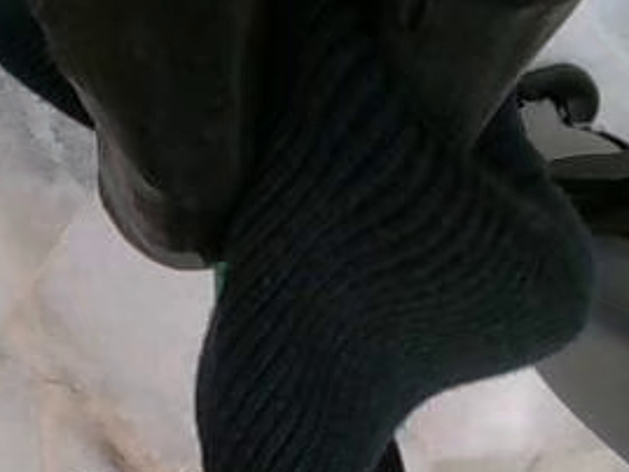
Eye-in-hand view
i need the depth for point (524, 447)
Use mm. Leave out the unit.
951
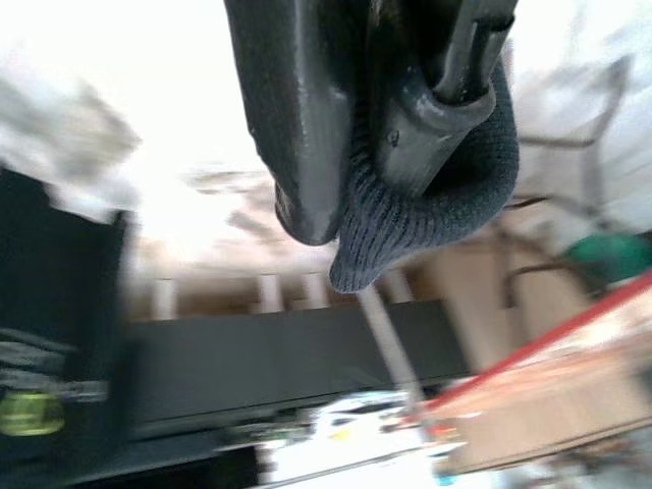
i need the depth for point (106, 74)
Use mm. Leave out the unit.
857
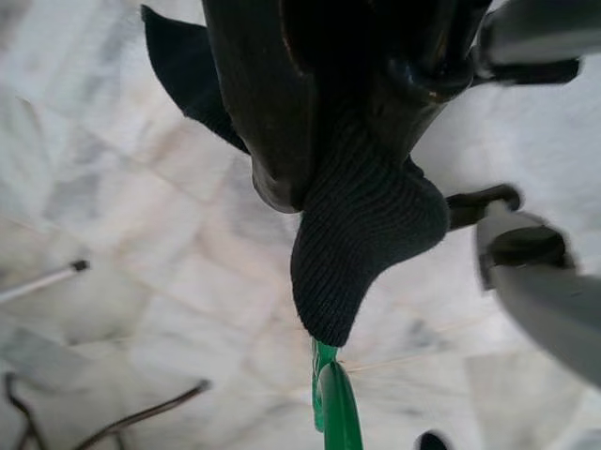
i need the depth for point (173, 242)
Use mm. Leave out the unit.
886
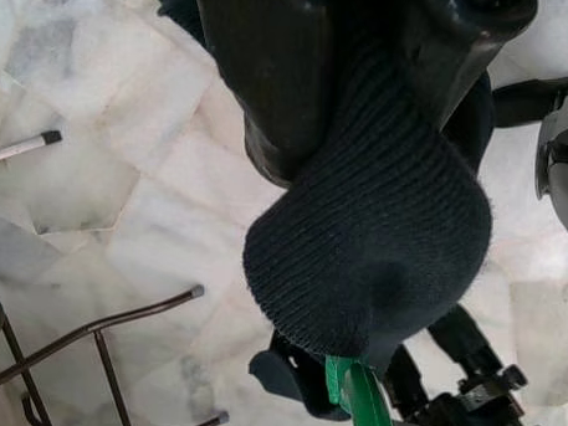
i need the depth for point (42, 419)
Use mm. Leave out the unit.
1198
